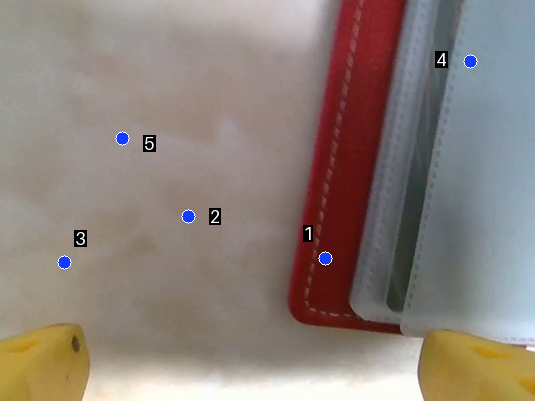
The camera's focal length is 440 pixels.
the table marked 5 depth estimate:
0.093 meters
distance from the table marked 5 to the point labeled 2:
0.022 meters
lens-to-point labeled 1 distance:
0.100 meters
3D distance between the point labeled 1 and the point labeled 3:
0.059 meters
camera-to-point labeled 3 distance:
0.098 meters
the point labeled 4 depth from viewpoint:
0.088 meters
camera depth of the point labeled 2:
0.099 meters
